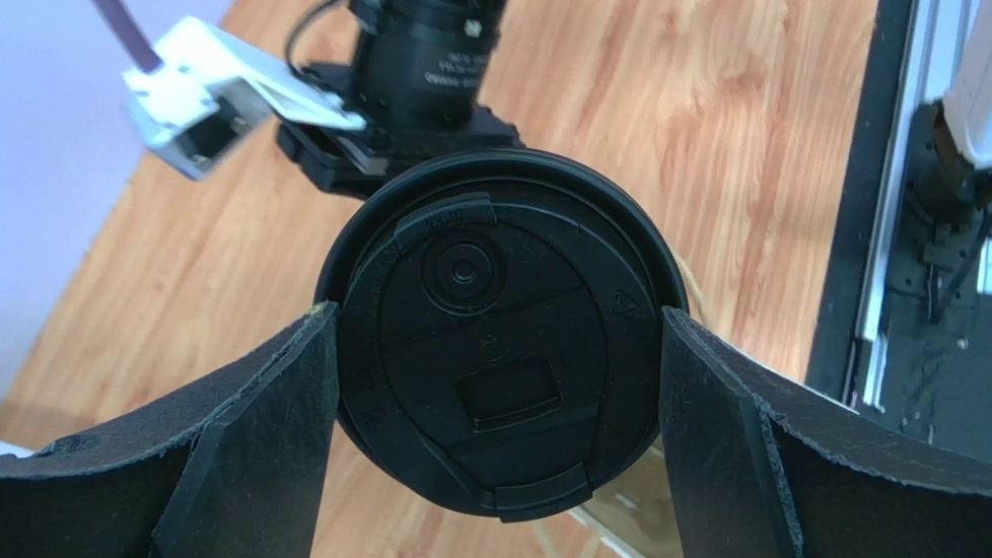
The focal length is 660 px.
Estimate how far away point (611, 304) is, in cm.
13.8
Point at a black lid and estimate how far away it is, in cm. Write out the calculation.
Location: (501, 328)
Edges: (455, 510), (534, 151)
Span in the image = sqrt((534 - 455)**2 + (510 - 151)**2) = 368 px
True span ~ 8.1 cm
Distance = focal length * true span / span in the image = 660 * 8.1 / 368 = 14.5 cm
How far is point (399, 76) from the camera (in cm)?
26.5
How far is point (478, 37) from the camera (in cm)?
26.7
